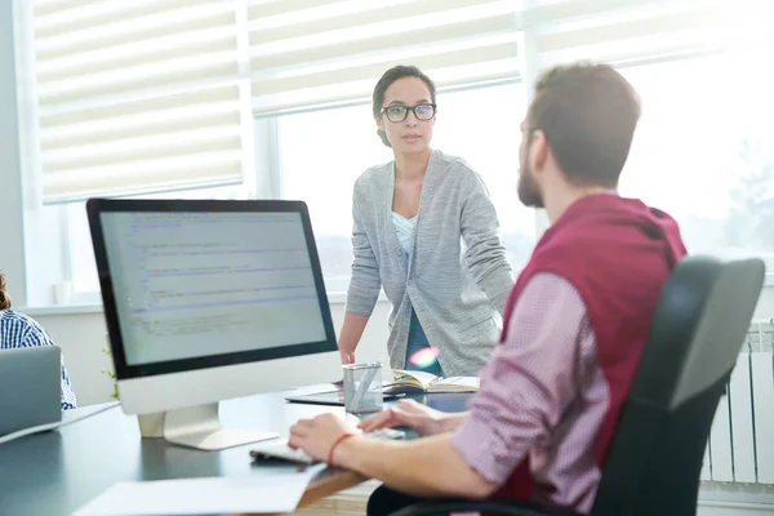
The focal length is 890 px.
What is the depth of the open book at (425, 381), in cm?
197.0
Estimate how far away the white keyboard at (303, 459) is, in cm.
134.9
